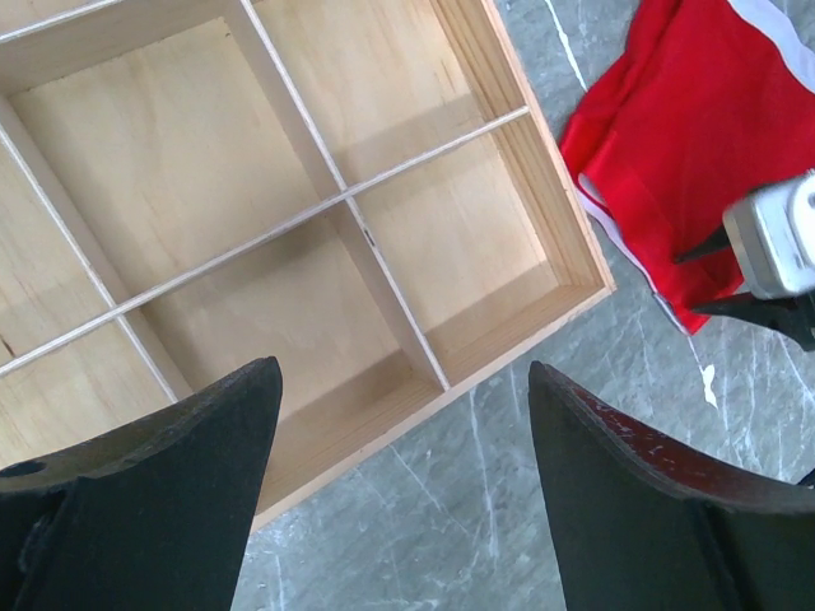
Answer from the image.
Would taping a card over the left half of the image leave the red cloth at (721,111) mostly uncovered?
a: no
b: yes
-> b
If this photo were rotated 90 degrees counterclockwise, would the red cloth at (721,111) end up nearer the bottom or top?
a: bottom
b: top
-> b
